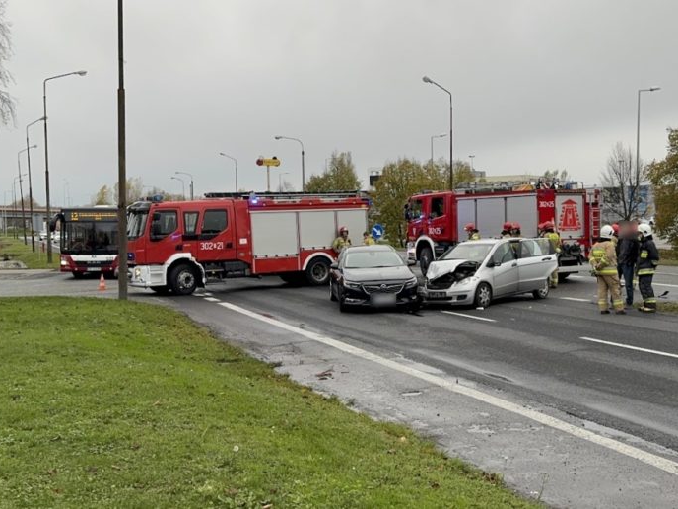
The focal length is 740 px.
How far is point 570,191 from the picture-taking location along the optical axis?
74.1 feet

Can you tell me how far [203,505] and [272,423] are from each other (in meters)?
2.02

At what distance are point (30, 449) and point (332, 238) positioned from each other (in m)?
17.6

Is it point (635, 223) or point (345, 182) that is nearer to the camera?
point (635, 223)

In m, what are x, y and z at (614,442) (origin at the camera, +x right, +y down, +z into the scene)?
(2.33, 1.59, 6.05)

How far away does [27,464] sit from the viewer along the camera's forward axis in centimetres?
479

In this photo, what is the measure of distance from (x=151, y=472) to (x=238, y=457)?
1.97 ft

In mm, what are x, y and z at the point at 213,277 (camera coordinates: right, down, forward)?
(-3520, 653, 21215)

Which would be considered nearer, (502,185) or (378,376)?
(378,376)

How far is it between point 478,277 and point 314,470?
11.5 meters

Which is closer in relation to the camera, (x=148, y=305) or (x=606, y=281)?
(x=606, y=281)

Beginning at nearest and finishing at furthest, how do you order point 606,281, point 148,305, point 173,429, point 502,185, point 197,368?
point 173,429 → point 197,368 → point 606,281 → point 148,305 → point 502,185

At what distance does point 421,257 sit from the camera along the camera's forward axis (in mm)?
26835

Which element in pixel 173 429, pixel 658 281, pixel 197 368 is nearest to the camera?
pixel 173 429

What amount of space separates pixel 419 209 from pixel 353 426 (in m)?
21.1

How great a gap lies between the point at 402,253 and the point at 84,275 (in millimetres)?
20065

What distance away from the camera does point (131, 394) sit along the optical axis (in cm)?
696

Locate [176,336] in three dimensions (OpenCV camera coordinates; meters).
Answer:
(-2.61, 1.33, 12.22)

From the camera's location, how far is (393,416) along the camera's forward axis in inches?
286

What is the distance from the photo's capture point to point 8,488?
431 centimetres

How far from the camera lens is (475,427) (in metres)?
6.71

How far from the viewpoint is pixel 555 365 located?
945cm

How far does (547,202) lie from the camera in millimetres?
22875
